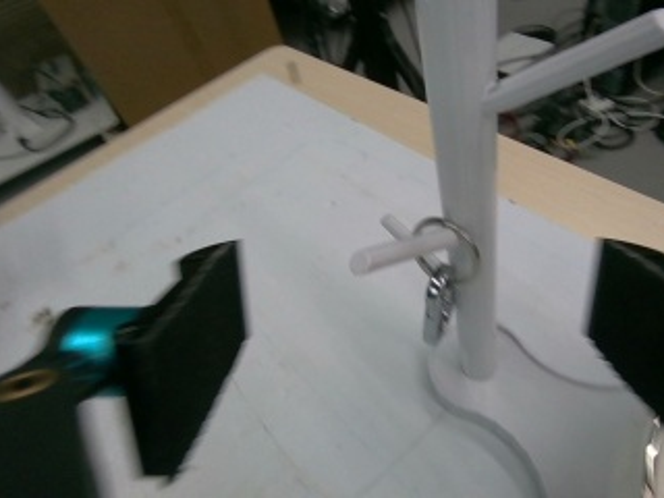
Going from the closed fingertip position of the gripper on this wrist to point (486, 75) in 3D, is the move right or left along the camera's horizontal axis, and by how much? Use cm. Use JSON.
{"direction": "right", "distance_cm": 2.2}

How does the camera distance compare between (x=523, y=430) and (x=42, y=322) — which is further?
(x=42, y=322)

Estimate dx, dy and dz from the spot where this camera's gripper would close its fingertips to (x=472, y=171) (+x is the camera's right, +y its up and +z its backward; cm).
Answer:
(2.5, 3.0, -2.5)

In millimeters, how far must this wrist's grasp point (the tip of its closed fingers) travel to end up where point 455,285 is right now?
87

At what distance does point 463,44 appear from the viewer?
107 mm

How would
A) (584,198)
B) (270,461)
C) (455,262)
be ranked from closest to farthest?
(455,262)
(270,461)
(584,198)

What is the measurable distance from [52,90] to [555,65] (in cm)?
231.3

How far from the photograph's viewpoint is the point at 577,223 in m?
0.334

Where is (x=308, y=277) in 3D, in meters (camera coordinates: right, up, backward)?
(-0.017, -0.022, -0.351)

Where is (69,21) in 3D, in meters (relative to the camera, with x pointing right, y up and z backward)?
(-0.887, 0.773, -1.599)

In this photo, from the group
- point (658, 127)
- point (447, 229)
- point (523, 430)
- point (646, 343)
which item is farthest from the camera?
point (658, 127)

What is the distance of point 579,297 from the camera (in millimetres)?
276

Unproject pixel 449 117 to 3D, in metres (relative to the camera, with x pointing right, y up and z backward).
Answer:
(0.033, 0.037, -0.123)

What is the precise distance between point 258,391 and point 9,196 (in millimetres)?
1904

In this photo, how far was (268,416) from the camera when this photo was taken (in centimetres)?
28.7

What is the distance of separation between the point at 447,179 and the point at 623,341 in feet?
0.246

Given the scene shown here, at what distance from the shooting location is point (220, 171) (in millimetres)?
473

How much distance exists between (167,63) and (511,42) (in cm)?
129.3

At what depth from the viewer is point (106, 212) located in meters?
0.479

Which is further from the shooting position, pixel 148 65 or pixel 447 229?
pixel 148 65

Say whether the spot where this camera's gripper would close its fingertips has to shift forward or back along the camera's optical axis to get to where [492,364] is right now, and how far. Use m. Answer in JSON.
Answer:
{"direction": "forward", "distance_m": 0.129}

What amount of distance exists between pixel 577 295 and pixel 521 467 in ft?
0.376

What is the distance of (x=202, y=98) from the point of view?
0.624 m

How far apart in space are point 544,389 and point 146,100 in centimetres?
194.0

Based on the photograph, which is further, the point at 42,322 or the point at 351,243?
the point at 42,322

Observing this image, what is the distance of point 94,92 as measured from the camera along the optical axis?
80.88 inches

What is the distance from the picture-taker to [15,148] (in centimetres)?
192.6
